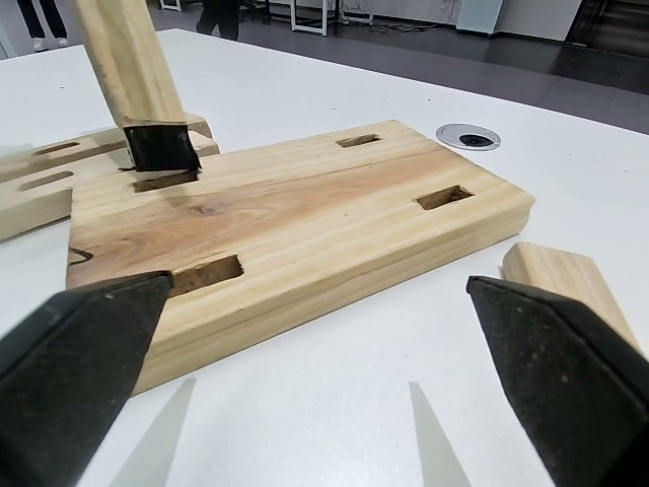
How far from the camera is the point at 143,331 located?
0.270 ft

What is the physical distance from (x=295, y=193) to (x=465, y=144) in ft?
0.627

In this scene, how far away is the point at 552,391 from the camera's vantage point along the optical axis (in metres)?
0.063

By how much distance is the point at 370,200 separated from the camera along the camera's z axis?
0.584 ft

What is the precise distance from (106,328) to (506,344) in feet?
0.313

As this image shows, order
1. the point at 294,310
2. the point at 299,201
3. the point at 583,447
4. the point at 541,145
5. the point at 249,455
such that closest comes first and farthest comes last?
the point at 583,447, the point at 249,455, the point at 294,310, the point at 299,201, the point at 541,145

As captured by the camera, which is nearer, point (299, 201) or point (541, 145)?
point (299, 201)

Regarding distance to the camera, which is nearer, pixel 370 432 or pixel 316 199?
pixel 370 432

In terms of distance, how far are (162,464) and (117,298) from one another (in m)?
0.071

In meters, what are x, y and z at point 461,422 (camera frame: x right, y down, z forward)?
(0.054, 0.063, 0.120)

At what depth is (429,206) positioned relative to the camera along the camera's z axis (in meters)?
0.187

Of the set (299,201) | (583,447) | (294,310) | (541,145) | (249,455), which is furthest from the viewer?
(541,145)

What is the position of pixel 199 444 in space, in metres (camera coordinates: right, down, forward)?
(-0.045, 0.067, 0.111)

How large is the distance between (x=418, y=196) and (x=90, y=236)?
17.6cm

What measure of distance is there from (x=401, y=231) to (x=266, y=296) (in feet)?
0.250

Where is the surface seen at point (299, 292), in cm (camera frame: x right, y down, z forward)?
(-1.0, 1.4, 13.3)

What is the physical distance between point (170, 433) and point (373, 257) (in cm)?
10.8

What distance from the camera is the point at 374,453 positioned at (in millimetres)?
113

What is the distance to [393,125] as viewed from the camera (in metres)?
0.255

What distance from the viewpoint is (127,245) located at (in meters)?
0.150

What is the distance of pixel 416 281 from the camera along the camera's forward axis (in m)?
0.167

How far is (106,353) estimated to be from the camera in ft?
0.225

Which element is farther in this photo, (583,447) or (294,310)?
(294,310)
